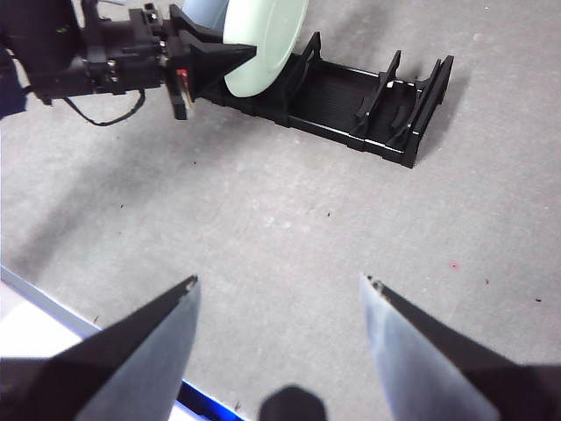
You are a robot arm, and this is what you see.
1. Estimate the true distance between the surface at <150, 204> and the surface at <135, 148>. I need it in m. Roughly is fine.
about 0.10 m
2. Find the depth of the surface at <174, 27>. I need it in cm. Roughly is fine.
about 42 cm
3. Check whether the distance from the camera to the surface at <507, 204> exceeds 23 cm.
yes
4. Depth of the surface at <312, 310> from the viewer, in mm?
about 466 mm
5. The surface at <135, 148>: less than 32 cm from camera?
no
